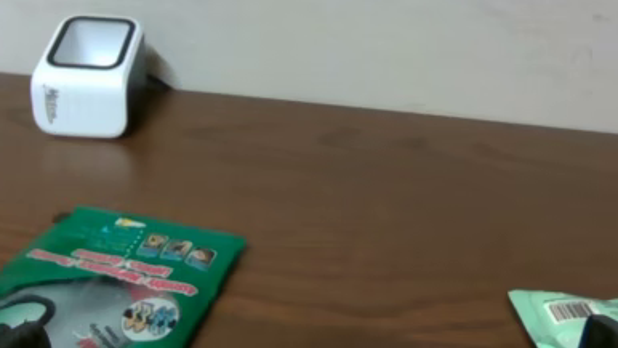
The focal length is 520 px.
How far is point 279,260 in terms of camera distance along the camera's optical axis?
0.37 meters

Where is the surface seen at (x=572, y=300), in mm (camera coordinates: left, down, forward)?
(-164, 79, 323)

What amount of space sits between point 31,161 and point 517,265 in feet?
1.37

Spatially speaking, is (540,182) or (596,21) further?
(596,21)

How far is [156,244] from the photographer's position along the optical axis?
351 mm

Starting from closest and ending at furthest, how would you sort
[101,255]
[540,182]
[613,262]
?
[101,255]
[613,262]
[540,182]

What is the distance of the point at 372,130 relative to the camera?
0.58 m

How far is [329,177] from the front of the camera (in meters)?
0.48

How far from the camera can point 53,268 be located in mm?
323

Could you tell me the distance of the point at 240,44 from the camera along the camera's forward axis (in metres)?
0.59

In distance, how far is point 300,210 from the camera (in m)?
0.43

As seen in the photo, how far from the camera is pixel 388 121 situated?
60.1 cm

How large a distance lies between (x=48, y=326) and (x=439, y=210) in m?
0.31

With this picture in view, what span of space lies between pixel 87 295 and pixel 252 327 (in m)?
0.10

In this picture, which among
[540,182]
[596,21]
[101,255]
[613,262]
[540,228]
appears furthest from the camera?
[596,21]

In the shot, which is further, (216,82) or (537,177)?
(216,82)

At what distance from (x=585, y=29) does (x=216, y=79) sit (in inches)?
16.28

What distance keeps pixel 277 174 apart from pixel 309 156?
50mm

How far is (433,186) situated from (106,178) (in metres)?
0.29

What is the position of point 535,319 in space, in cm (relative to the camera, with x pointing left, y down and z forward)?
(-14.0, 9.0, 32.0)

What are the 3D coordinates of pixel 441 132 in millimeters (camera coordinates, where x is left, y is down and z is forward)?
(-149, -47, 587)

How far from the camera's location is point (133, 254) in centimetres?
34.1

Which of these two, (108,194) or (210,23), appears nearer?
(108,194)
